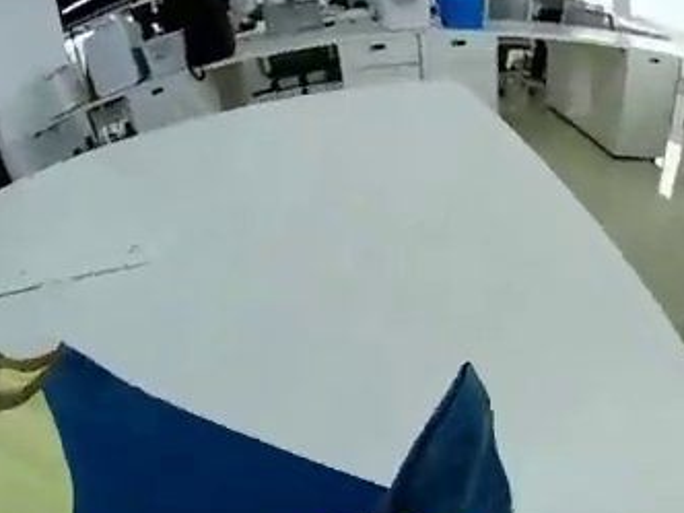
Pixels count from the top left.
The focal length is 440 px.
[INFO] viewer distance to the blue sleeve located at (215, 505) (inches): 7.6
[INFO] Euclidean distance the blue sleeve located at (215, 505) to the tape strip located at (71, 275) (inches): 13.9
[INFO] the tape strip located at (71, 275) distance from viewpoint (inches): 16.8
